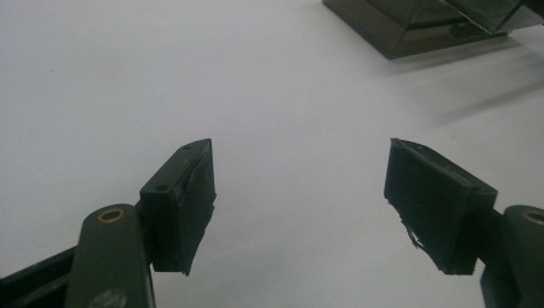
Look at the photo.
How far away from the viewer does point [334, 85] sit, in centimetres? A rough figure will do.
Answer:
Estimated at 25 centimetres.
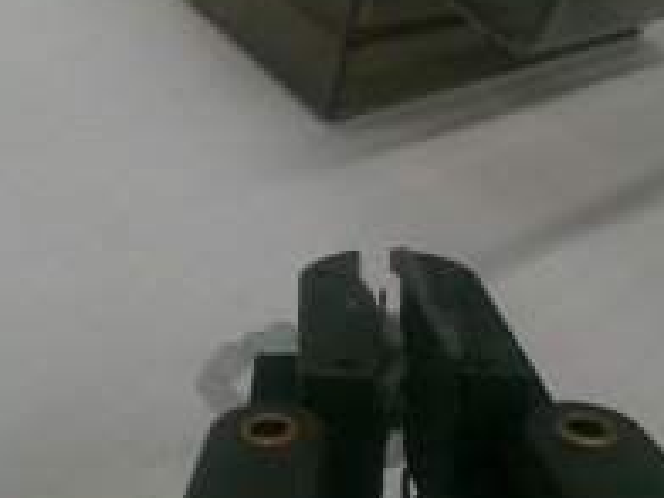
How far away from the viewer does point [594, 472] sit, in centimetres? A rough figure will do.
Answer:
Estimated at 7 centimetres.
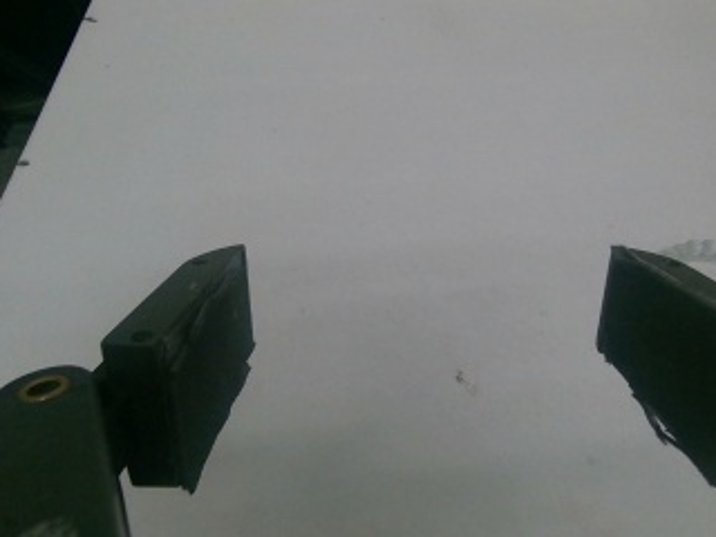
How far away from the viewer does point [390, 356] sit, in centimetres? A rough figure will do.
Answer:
Estimated at 14 centimetres.
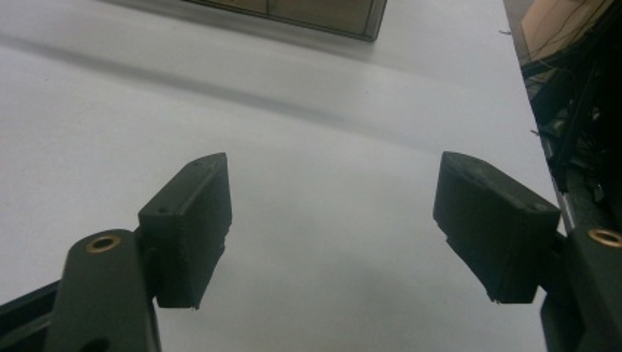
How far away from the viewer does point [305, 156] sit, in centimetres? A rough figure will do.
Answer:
Estimated at 16 centimetres.
